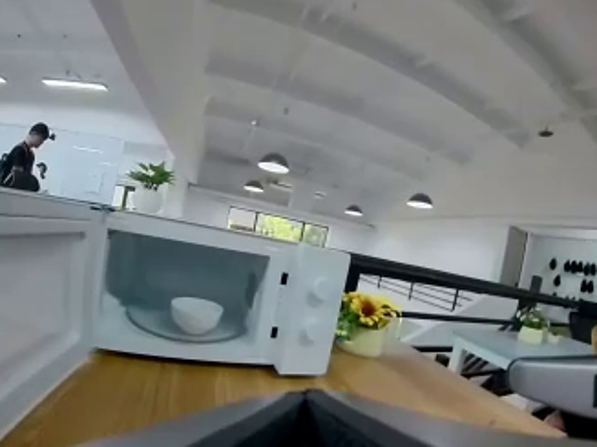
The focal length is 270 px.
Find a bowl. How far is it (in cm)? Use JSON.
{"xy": [196, 314], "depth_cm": 47.3}
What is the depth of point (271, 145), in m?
5.160
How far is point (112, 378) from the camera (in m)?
0.355
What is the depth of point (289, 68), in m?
3.272
